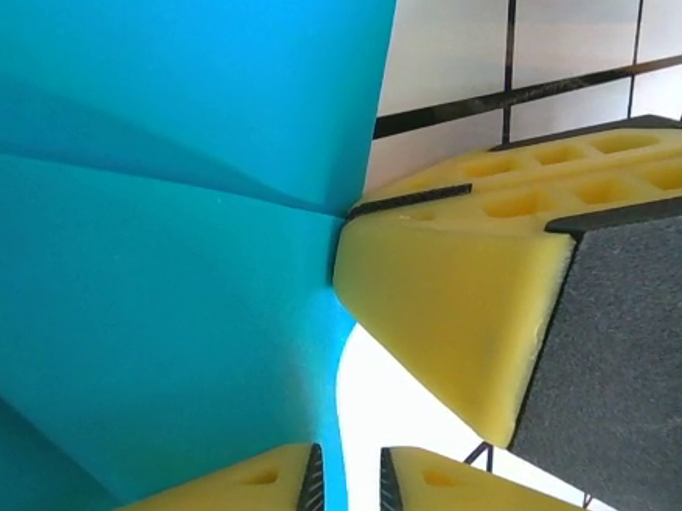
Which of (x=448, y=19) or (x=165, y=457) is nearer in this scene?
(x=165, y=457)

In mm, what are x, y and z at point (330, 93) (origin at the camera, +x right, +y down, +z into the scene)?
(-2, -27, 102)

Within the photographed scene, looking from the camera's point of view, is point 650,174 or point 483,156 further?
point 483,156

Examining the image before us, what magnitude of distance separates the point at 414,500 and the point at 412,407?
0.246ft

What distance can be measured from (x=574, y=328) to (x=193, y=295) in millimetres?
54

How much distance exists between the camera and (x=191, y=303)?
8.8cm

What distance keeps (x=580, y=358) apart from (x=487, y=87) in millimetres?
78

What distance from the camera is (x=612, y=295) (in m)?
0.083

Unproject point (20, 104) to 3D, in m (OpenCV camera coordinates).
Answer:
(-0.035, -0.016, 0.066)

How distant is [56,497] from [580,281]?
0.243 feet

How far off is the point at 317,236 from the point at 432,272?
2.3 centimetres

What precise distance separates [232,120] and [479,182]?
4.5cm

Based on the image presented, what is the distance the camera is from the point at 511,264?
84mm

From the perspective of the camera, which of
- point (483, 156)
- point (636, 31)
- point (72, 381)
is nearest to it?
point (72, 381)

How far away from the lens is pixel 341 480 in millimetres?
127

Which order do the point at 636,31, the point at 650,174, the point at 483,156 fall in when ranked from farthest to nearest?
the point at 636,31
the point at 483,156
the point at 650,174

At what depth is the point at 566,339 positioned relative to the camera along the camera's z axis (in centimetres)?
8.6

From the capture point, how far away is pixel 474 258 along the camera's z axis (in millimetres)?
88

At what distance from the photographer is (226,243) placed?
0.297 ft

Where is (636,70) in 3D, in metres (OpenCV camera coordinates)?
(0.109, -0.068, 0.225)

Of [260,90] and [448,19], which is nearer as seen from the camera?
[260,90]

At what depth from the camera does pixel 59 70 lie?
6.8cm

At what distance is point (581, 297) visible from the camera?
8.3 cm
